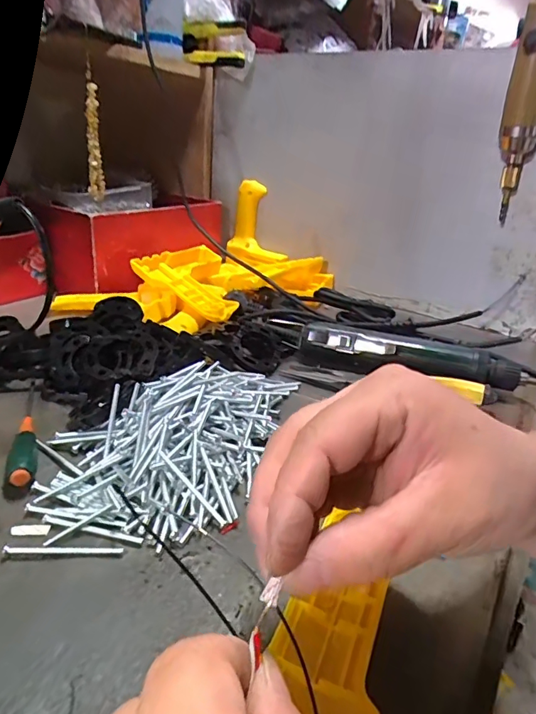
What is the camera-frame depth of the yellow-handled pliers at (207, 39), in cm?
68.6
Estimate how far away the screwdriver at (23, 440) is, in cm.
34.4
